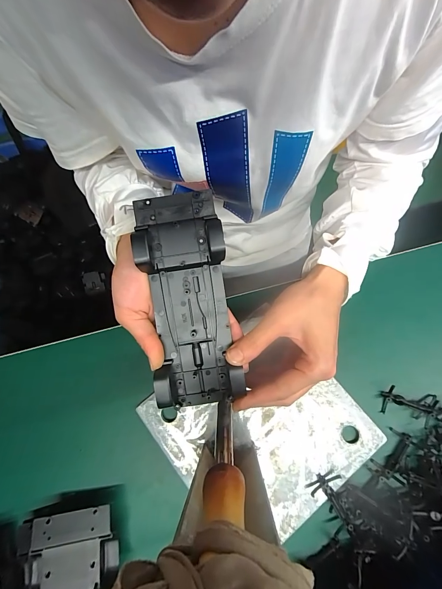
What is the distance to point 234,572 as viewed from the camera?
0.312 ft

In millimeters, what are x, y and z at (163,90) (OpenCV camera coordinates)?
(-45, -160, 217)

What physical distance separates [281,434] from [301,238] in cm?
34.5

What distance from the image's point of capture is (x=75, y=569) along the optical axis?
0.833 feet

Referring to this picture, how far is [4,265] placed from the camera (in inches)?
38.52

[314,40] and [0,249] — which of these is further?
[0,249]

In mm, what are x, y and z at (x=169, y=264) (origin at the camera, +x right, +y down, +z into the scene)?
(-47, -28, 251)

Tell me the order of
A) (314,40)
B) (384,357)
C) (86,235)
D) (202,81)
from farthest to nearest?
(86,235)
(384,357)
(202,81)
(314,40)

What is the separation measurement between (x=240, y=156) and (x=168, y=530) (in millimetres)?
375

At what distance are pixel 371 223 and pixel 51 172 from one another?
0.911 meters

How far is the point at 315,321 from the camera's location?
0.241 m

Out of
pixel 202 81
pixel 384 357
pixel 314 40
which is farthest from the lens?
pixel 384 357

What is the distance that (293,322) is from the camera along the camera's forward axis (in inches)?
9.48

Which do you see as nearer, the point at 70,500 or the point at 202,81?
the point at 202,81

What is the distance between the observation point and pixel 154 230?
0.812ft

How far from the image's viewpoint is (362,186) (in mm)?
319

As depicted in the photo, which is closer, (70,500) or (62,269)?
(70,500)

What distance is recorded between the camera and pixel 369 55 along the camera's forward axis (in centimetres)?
19.1

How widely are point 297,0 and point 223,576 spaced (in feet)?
0.942

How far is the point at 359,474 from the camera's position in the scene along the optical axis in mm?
296

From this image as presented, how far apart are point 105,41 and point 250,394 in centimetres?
29.1

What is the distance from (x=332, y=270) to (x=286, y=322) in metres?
0.070

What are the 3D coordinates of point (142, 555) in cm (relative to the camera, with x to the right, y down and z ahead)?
(-7.5, 25.0, 26.6)
